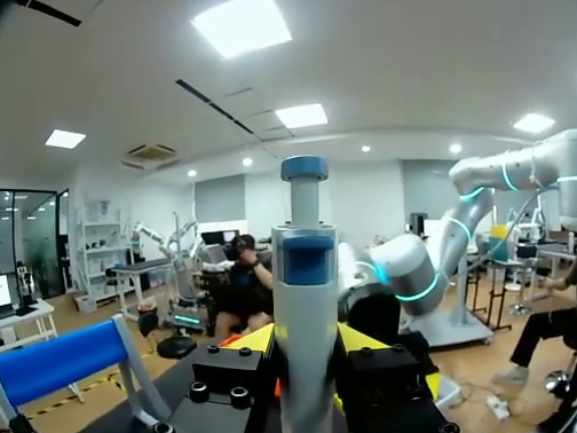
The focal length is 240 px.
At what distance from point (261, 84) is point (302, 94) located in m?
0.52

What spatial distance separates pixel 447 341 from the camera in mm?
1556

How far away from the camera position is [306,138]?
12.538 feet

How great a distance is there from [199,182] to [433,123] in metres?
5.07

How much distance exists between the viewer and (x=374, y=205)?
5023 mm

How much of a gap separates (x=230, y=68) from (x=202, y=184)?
13.083 feet

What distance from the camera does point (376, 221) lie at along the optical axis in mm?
5007

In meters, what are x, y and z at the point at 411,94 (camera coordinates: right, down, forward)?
(1.426, -1.490, 2.369)

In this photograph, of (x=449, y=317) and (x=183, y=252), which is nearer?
(x=449, y=317)

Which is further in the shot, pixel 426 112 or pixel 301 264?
pixel 426 112

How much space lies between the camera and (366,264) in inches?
16.40

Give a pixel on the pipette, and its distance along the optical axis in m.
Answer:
(306, 328), 0.075 m

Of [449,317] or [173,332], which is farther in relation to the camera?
[173,332]

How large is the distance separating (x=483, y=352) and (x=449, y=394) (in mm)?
1009

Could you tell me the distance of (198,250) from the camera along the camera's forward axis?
3.16 m

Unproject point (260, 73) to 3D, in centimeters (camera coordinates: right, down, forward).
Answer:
(-29.3, -140.9, 209.4)

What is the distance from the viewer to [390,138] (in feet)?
12.06

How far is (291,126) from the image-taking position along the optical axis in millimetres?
3384
